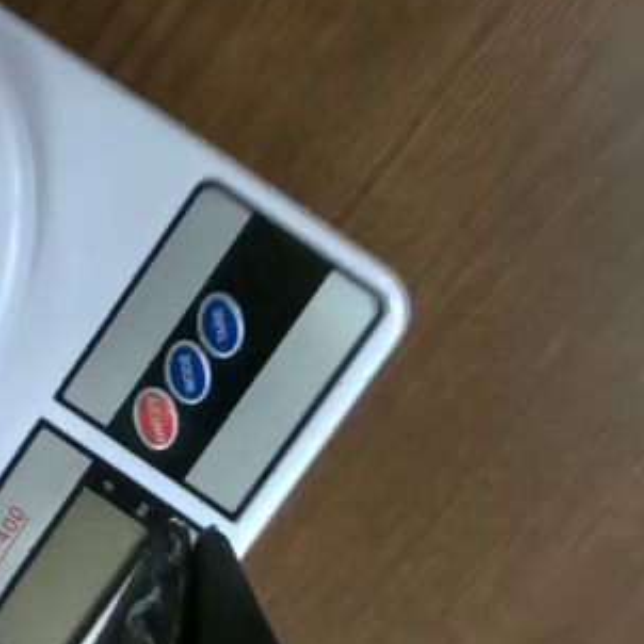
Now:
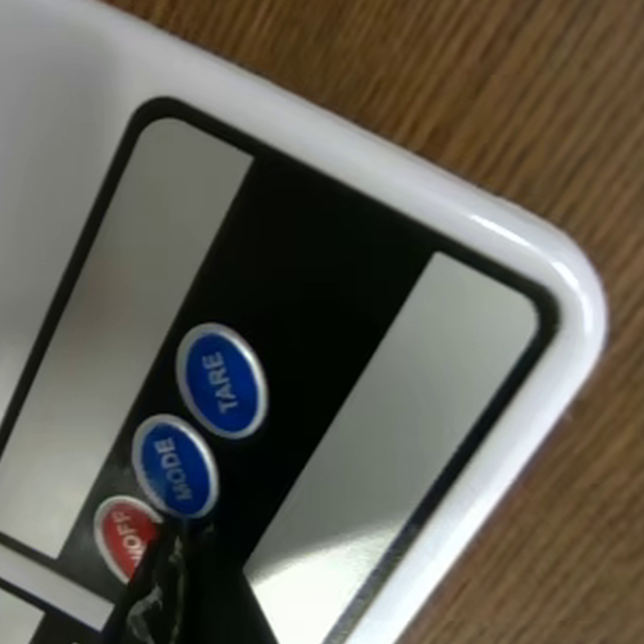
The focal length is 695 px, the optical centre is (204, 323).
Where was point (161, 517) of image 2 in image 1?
[174, 403]
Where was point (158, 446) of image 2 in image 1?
[180, 358]
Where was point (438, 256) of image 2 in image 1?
[333, 271]
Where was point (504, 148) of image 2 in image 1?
[367, 233]
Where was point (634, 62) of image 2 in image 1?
[427, 201]
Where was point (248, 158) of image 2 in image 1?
[249, 214]
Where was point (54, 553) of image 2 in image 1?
[106, 422]
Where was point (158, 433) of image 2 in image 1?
[182, 351]
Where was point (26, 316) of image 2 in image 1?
[119, 280]
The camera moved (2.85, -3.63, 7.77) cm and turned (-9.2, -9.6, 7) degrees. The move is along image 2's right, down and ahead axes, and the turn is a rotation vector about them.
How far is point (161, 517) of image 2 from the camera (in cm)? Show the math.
In image 1: (174, 403)
Lens distortion: small
Corrected for the turn = (174, 403) rotated by (9.2, 9.6, -7) degrees = (294, 287)
Shift in y = 287 - 517 = -230 px
Pixels from centre = 287 - 323 = -36 px
Depth = (focal length * move down - pixels from centre * move ahead) / shift = (695 * (-3.63) - (-36) * 7.77) / (-230) = (-2522.85 - (-279.72)) / (-230) = -2243.13 / (-230) = 9.8 cm
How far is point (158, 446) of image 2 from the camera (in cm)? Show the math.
In image 1: (180, 358)
Lens distortion: small
Corrected for the turn = (180, 358) rotated by (9.2, 9.6, -7) degrees = (295, 241)
Shift in y = 241 - 446 = -205 px
Pixels from centre = 241 - 323 = -82 px
Depth = (focal length * move down - pixels from centre * move ahead) / shift = (695 * (-3.63) - (-82) * 7.77) / (-205) = (-2522.85 - (-637.14)) / (-205) = -1885.71 / (-205) = 9.2 cm
